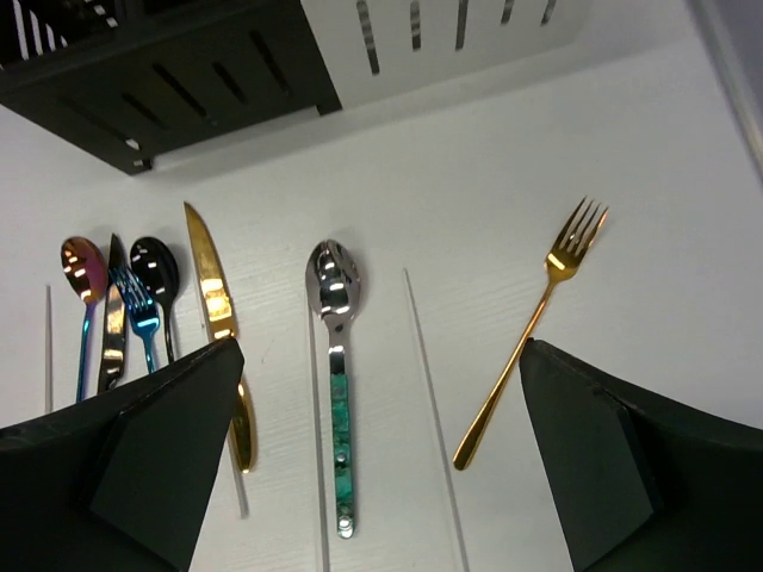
For the black spoon seen at (152, 261) to reach the black knife seen at (112, 354), which vertical direction in the image does it need to move?
=> Down
For the black spoon seen at (152, 261) to reach the location of the gold knife seen at (218, 304), what distances along the camera's left/right, up/down and forward/back are needed?
=> Right by 4.8 cm; down by 3.3 cm; forward by 1.1 cm
Along the horizontal axis, is the end effector right of the black knife seen at (112, 354)? Return a boolean.
=> True
